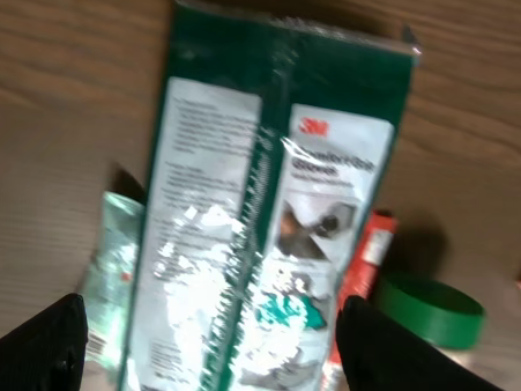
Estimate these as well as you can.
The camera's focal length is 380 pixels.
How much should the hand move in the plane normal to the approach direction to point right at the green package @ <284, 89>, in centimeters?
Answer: right 4.2; up 2.7
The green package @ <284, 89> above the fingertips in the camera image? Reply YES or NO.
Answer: YES
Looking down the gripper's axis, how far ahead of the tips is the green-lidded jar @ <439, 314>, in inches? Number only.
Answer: 3.9
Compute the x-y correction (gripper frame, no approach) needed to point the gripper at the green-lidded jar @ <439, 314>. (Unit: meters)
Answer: right 0.142; down 0.101
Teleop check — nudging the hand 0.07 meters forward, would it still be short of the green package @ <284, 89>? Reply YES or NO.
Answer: YES
